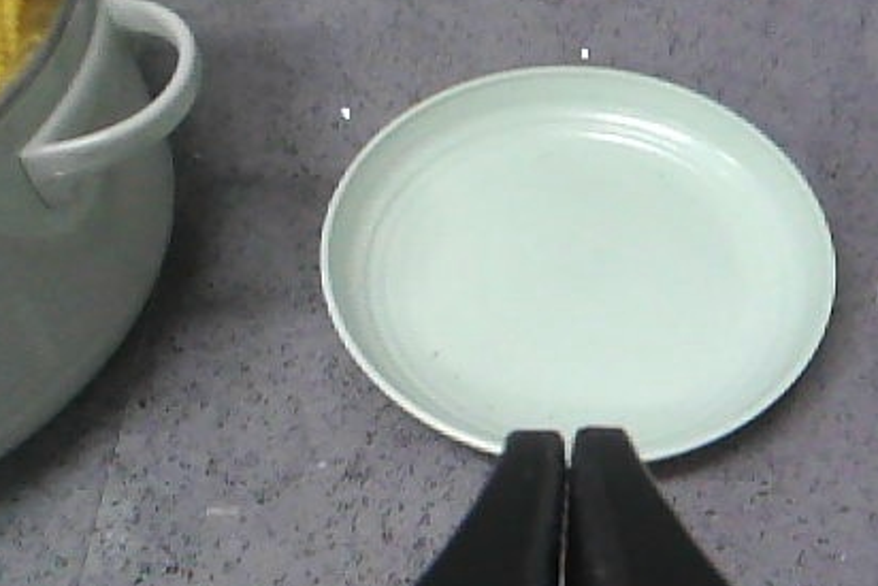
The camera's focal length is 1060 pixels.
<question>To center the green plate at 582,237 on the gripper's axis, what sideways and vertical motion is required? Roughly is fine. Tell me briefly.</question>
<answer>Shift 1 centimeter to the right and 8 centimeters down.</answer>
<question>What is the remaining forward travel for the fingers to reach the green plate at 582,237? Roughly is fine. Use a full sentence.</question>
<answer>The fingertips would draw even with the green plate at 582,237 after a forward move of 31 centimeters.</answer>
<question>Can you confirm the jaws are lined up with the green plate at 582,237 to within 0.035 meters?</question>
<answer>No.</answer>
